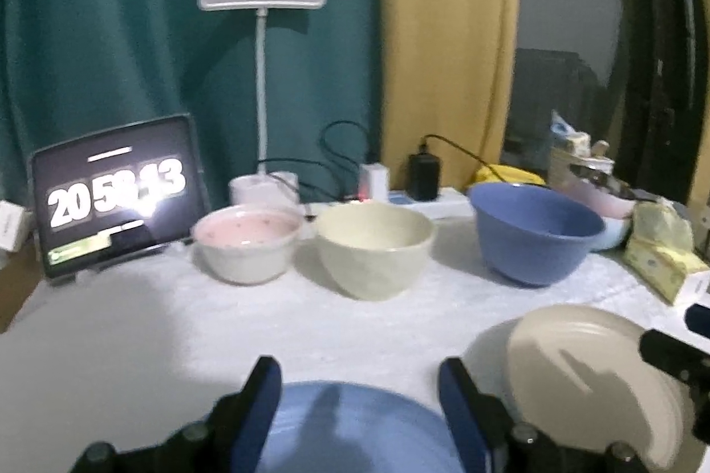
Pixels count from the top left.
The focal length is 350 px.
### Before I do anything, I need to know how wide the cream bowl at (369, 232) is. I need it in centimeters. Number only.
10.3

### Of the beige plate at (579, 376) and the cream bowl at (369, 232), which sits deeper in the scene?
cream bowl

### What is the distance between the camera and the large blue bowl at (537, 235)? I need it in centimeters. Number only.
29.2

